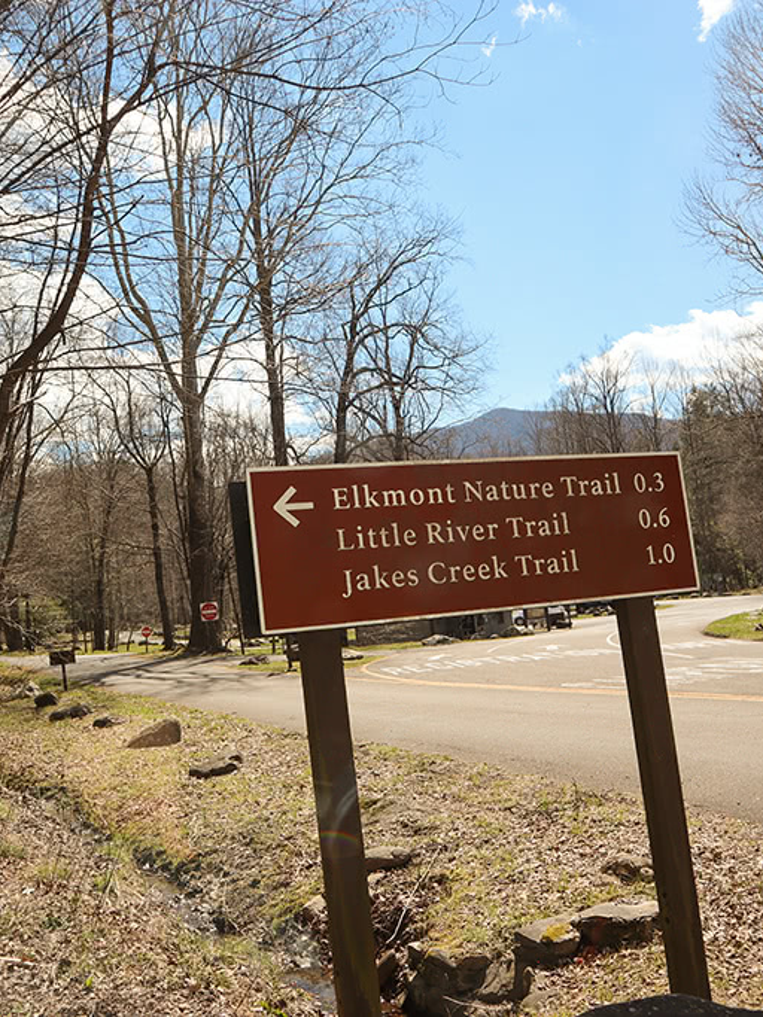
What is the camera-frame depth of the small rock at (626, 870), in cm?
586.7
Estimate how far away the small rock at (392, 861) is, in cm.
693.0
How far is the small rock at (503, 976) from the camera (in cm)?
471.9
